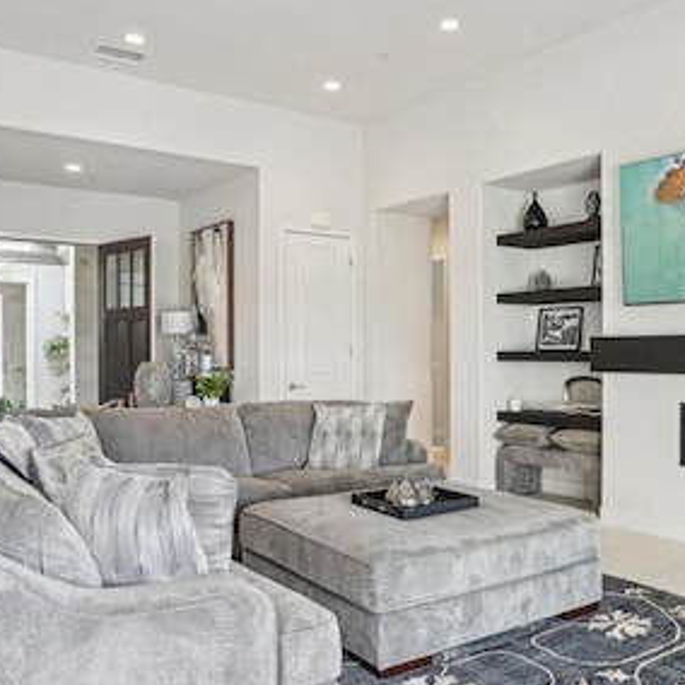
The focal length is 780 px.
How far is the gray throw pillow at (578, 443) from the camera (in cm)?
551.6
